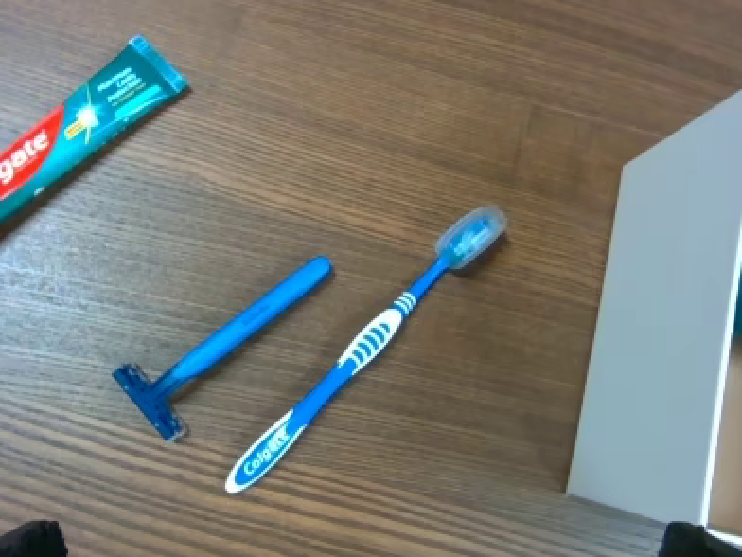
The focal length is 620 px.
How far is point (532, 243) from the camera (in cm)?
32.9
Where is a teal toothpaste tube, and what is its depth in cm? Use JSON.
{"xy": [139, 84], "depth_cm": 29.5}
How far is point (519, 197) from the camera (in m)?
0.331
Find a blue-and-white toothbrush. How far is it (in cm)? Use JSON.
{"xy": [479, 228], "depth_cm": 30.4}
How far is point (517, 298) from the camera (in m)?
0.324
